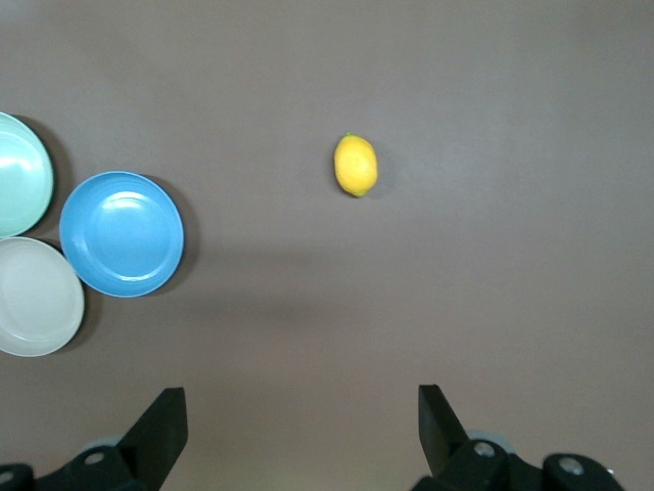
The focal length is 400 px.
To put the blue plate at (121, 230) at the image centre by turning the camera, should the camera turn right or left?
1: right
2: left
2
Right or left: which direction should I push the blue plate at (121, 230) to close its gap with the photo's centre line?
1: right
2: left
1
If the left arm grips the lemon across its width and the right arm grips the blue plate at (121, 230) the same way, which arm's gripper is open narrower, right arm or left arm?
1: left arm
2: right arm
1
